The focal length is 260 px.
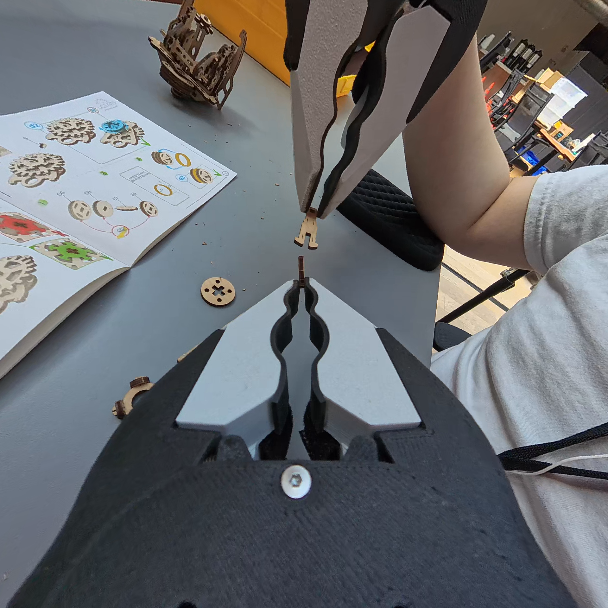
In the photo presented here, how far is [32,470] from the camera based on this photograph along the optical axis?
10.8cm

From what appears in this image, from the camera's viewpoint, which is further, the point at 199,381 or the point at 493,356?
the point at 493,356

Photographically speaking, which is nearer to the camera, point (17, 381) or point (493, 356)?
point (17, 381)

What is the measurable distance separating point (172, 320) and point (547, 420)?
0.881 feet

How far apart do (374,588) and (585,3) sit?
7770mm

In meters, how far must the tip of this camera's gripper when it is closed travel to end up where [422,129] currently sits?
0.23

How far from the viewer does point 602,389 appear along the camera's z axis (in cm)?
16.8

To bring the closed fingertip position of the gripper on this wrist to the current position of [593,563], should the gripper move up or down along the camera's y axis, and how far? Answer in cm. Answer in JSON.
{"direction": "down", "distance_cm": 15.1}

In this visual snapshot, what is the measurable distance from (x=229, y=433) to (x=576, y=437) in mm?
214

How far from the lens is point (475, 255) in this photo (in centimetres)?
33.4

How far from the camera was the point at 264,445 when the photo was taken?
150 mm

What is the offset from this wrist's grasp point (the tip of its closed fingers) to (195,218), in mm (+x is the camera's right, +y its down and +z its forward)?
(-91, -58, 61)

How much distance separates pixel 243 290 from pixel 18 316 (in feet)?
0.39

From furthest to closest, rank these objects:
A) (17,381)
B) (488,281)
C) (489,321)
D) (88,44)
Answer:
(488,281) → (489,321) → (88,44) → (17,381)

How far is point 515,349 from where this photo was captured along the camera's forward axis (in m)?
0.23

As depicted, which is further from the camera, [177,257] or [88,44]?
[88,44]

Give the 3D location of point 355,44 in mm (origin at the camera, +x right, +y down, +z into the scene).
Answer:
(23, -118, 116)

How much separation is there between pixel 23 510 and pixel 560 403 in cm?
30.5

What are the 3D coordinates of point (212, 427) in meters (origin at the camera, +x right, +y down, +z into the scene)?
(-0.023, 0.031, 0.064)

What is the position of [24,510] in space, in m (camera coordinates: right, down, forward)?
(-0.112, 0.083, 0.102)

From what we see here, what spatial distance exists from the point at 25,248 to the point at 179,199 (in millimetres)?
107

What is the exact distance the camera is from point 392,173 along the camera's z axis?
17.65 inches

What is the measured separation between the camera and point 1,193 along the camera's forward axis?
0.16m

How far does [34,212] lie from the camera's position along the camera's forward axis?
0.528 feet

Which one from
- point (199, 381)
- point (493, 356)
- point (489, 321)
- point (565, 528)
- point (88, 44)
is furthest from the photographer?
point (489, 321)

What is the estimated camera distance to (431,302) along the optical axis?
0.974 ft

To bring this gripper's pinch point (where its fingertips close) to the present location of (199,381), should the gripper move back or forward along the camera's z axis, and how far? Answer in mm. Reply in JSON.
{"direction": "back", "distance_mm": 77}
